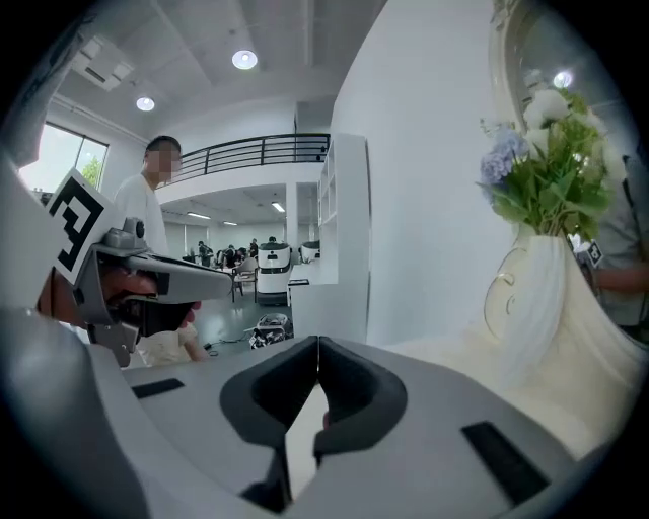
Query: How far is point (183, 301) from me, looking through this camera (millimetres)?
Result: Approximately 108 mm.
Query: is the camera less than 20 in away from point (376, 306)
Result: nope
